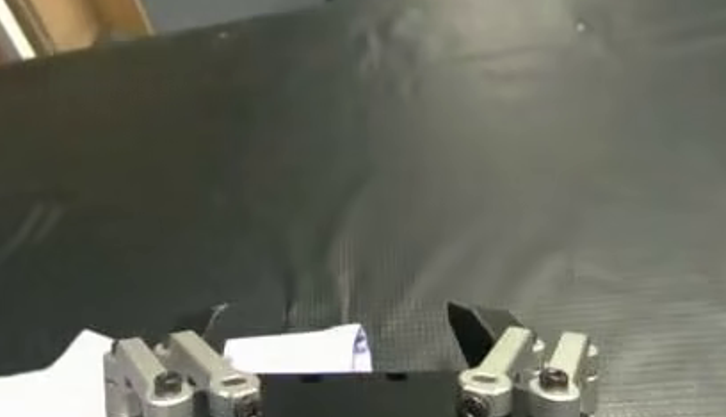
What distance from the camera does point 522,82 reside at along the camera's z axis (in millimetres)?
375

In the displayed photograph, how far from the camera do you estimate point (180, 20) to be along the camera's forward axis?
2.566 m

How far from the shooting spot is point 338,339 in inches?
10.13

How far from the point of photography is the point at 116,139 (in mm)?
420

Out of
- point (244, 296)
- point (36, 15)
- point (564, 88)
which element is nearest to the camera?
point (244, 296)

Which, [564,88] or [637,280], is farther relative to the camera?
[564,88]

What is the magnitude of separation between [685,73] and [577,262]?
158 millimetres

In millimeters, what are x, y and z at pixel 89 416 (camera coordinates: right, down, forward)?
(-120, 91, 250)

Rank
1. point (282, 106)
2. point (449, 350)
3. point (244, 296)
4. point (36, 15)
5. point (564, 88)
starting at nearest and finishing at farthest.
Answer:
point (449, 350)
point (244, 296)
point (564, 88)
point (282, 106)
point (36, 15)

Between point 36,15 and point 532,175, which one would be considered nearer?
point 532,175

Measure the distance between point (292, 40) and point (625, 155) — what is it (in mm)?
273

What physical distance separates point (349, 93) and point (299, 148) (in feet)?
0.202

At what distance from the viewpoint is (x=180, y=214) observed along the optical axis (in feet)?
1.137

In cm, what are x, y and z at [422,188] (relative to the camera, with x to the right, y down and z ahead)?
(3.2, -1.2, 32.6)

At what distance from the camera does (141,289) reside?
0.310 meters

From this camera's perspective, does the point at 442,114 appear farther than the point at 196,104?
No

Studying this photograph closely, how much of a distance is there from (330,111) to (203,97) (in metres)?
0.111

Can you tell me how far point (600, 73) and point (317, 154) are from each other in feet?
0.591

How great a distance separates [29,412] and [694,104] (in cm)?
37.1

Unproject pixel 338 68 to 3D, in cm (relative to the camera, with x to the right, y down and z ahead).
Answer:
(-1.9, -10.3, 42.9)

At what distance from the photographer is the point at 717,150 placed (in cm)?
30.7

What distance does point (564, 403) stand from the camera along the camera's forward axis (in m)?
0.147

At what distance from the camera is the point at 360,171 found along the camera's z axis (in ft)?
1.131
